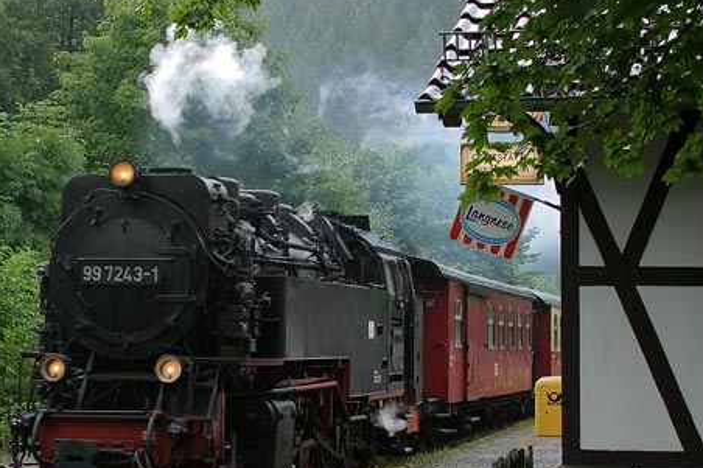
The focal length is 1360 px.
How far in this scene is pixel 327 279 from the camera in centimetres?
1460

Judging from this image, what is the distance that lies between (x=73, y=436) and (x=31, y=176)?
1549 cm

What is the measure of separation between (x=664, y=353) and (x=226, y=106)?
16349 millimetres

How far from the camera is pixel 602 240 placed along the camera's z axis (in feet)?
31.2

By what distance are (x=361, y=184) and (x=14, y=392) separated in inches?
1011

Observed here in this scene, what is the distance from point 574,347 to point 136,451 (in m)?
3.78

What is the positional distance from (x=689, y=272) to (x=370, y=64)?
6740 centimetres

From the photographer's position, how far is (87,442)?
439 inches

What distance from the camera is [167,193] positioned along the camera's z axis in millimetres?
11937

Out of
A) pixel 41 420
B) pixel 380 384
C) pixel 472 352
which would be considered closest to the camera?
pixel 41 420

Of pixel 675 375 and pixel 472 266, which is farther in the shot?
pixel 472 266

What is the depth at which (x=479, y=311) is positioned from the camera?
2146 centimetres

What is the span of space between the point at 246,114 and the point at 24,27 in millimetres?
22450

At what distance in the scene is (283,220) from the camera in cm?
1444

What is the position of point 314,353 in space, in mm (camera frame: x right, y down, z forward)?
(-364, 1192, 13495)

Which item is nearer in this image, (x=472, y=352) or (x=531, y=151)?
(x=531, y=151)

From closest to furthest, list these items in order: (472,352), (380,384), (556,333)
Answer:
(380,384) → (472,352) → (556,333)

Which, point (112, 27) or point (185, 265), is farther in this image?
point (112, 27)

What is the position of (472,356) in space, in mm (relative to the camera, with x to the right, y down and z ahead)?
(1832, 1877, 20857)

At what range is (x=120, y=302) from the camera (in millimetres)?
11779

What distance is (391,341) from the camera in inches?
663

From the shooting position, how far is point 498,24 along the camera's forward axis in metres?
7.38

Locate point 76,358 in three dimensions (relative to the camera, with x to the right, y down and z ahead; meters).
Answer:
(-2.48, 1.12, 12.11)
